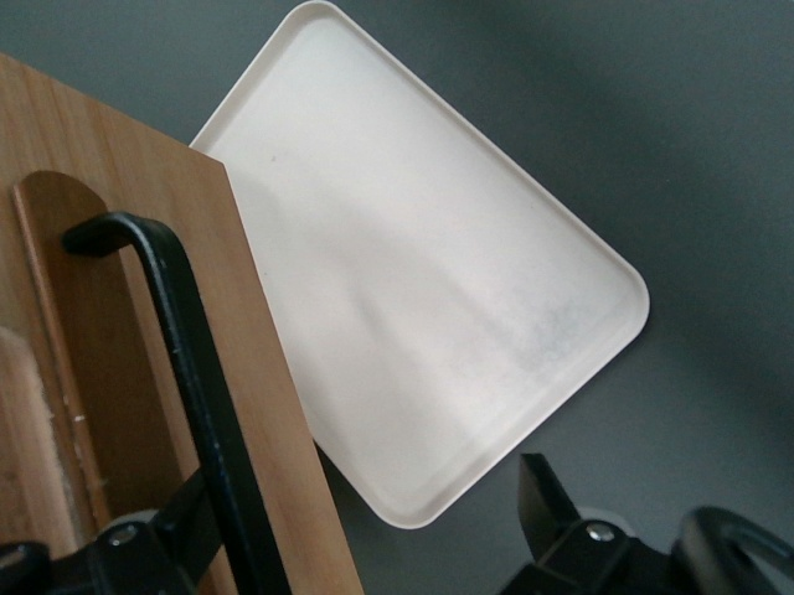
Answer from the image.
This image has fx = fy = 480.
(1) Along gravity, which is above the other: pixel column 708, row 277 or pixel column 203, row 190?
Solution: pixel column 203, row 190
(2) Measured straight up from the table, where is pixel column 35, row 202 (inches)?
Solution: 10.2 inches
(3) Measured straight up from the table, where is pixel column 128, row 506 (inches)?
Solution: 10.3 inches
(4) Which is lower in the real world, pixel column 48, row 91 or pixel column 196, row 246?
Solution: pixel column 196, row 246
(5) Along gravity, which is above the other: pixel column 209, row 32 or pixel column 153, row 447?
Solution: pixel column 153, row 447
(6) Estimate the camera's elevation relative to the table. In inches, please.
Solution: 14.4 inches
